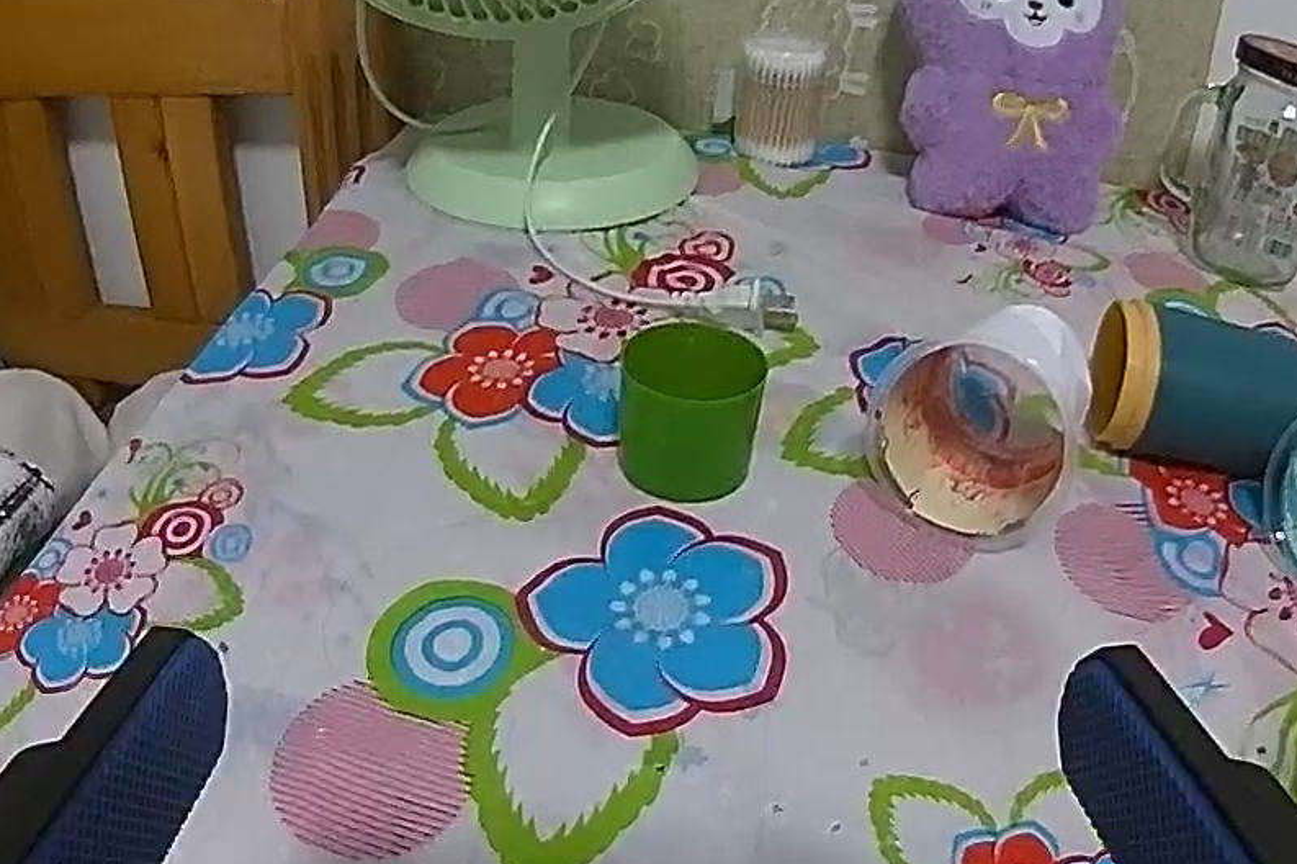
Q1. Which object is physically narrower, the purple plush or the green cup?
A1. green cup

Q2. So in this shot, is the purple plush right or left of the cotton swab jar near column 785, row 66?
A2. right

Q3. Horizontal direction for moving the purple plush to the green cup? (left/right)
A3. left

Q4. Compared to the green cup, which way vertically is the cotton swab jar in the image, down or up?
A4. up

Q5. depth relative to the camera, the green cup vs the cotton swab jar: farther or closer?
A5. closer

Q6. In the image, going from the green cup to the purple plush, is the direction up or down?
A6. up

